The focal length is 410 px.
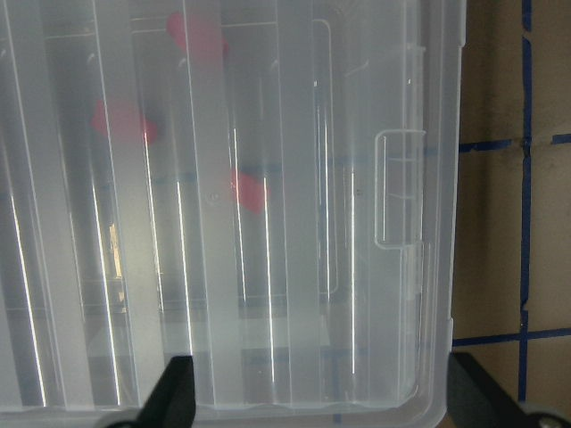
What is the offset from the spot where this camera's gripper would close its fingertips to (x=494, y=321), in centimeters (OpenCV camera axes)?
(24.0, 7.6, 34.7)

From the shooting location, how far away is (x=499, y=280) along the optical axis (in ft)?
1.63

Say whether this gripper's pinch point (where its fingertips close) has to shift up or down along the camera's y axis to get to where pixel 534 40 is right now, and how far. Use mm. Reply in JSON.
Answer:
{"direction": "up", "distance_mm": 247}

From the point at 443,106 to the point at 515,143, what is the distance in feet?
0.83

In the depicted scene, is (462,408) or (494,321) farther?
(494,321)

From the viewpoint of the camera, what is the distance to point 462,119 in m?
0.46

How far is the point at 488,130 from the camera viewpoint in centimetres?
46.5

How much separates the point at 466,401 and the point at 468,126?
0.40m

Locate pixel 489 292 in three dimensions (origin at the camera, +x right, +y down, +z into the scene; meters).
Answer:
(0.241, 0.099, 0.500)

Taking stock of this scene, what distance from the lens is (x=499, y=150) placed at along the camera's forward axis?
46.9 cm

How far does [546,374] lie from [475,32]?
42.7cm

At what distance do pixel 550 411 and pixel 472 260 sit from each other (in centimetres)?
23.4

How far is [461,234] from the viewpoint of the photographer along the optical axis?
1.598 feet

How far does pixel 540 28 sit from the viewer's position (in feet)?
1.46

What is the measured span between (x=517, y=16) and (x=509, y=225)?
0.23 m

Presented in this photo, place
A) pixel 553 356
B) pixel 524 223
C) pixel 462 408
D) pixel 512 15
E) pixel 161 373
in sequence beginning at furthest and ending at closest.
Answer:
1. pixel 553 356
2. pixel 524 223
3. pixel 512 15
4. pixel 161 373
5. pixel 462 408

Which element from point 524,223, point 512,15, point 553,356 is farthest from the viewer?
point 553,356

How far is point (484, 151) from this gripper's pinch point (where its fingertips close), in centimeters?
39.5

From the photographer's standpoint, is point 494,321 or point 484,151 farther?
point 494,321

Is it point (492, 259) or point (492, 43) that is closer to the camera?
point (492, 43)

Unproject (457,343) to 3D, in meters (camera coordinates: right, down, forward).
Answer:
(0.208, 0.166, 0.514)

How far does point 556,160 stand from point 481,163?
87 mm

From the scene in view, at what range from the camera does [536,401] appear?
528 millimetres

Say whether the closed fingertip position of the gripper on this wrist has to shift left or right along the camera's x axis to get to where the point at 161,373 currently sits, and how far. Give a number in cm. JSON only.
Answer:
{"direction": "left", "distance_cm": 11.0}

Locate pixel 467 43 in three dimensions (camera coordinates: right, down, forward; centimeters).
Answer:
(19.2, -18.3, 44.7)

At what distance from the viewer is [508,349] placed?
0.51 m

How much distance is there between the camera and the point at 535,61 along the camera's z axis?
0.45m
